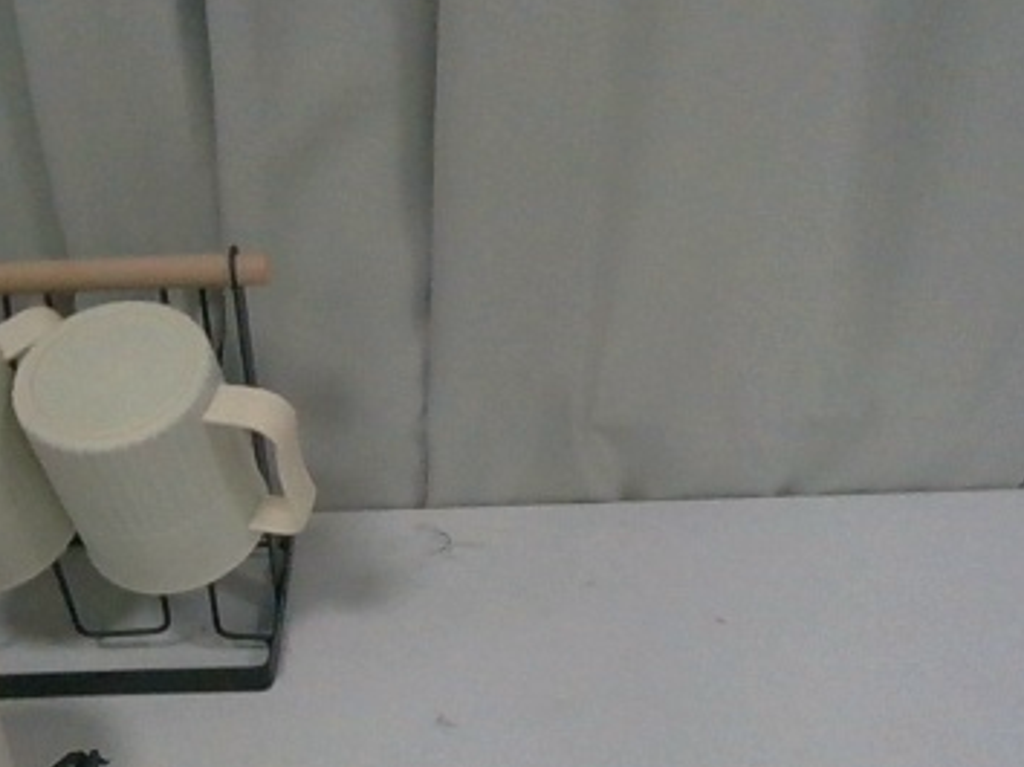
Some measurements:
Q1. To slide the cup to the nearest side edge of the photo, which way should it move, right or left?
A1. left

Q2. Should a person facing the camera turn left to look at the cup?
A2. no

